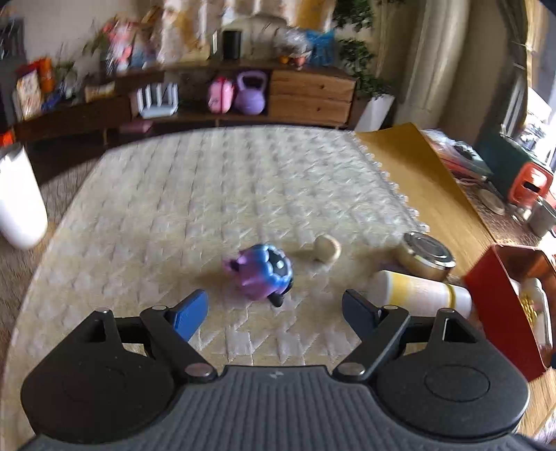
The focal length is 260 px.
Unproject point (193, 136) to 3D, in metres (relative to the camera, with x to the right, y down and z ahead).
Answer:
(-0.162, -0.185, 0.470)

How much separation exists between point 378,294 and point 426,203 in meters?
0.262

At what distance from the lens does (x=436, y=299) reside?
0.202 m

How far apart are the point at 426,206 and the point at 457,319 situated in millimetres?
373

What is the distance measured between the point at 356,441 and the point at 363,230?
1.009ft

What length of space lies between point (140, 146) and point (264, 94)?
3.792ft

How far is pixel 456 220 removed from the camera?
371 mm

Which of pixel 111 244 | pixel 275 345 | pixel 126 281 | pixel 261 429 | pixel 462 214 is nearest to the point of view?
pixel 261 429

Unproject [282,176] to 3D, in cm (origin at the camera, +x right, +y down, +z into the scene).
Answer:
(1.1, -8.3, 39.4)

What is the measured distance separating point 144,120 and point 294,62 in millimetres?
979

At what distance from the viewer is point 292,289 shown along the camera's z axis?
0.823 ft

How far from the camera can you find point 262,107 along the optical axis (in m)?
1.409

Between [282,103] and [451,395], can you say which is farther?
[282,103]

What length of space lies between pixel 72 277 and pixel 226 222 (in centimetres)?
20.0

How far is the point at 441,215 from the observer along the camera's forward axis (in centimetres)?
37.5

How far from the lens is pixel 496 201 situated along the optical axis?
0.438 m

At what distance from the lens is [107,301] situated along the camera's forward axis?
21.3 centimetres

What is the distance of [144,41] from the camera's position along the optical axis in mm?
1196

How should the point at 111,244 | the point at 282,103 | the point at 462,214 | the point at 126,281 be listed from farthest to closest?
the point at 282,103 > the point at 462,214 > the point at 111,244 > the point at 126,281

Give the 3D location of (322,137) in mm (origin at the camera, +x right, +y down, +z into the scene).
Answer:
(100, -196, 519)

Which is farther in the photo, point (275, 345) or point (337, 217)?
point (337, 217)

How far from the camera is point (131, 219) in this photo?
0.296m
